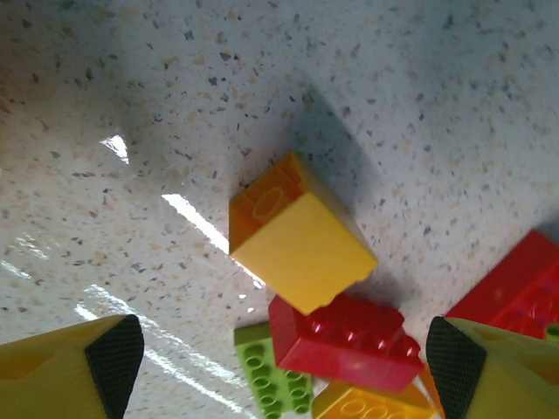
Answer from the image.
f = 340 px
Q1. To get the light green brick at (267,384) sharp after focusing on the small yellow plastic brick at (297,249), would the focus have to move closer in?
A1. no

Q2. If the true camera distance of the small yellow plastic brick at (297,249) were mistakenly recorded as the distance of the light green brick at (267,384), would the recorded value for the light green brick at (267,384) be too high or too low?
A2. too low

Q3. Scanning upward from the bottom edge of the image, which of the small yellow plastic brick at (297,249) or the light green brick at (267,384) do you hit first?
A3. the light green brick

